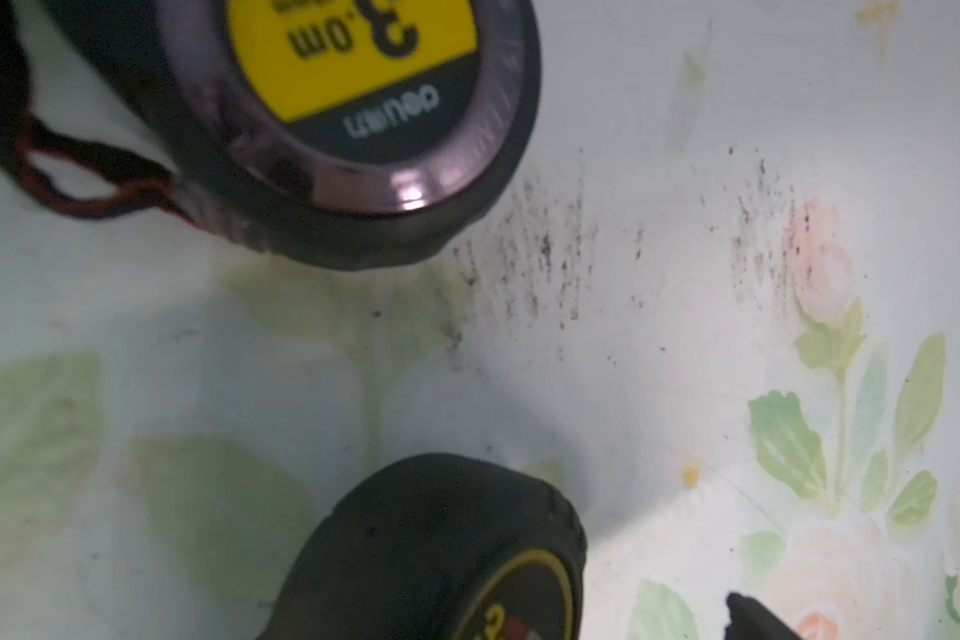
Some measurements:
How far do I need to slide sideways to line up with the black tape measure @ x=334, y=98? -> left 25 mm
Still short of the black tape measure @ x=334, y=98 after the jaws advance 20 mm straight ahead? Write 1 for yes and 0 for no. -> 0
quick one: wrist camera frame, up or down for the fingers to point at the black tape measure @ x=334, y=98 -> up
